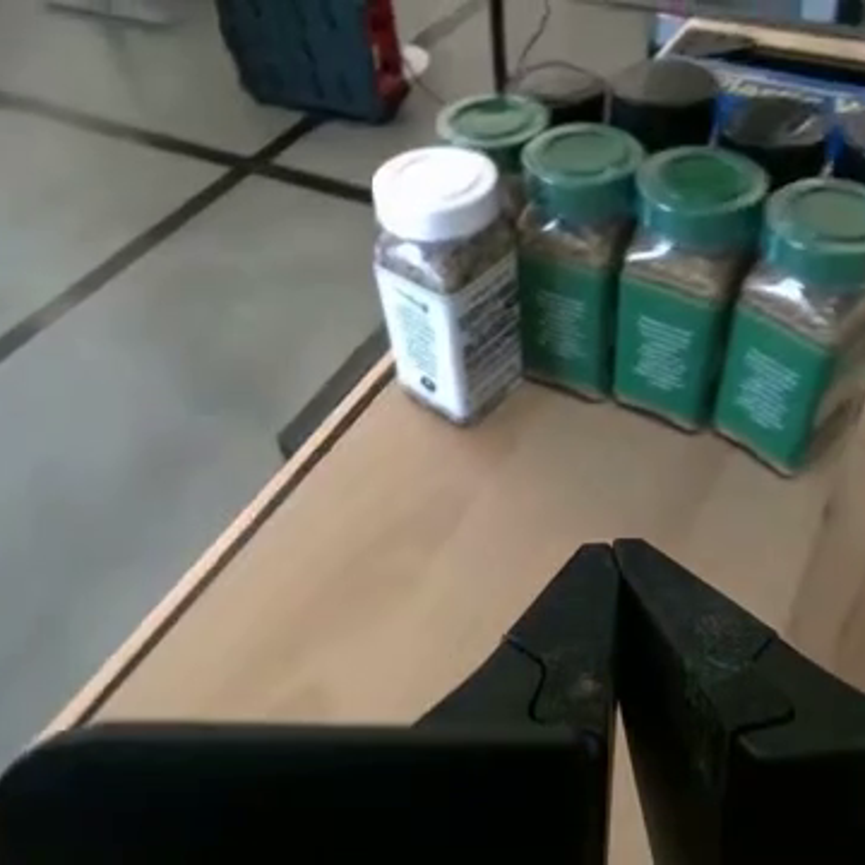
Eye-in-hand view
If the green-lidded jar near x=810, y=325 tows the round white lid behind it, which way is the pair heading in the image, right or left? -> right
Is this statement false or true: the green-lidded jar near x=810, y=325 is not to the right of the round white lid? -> false
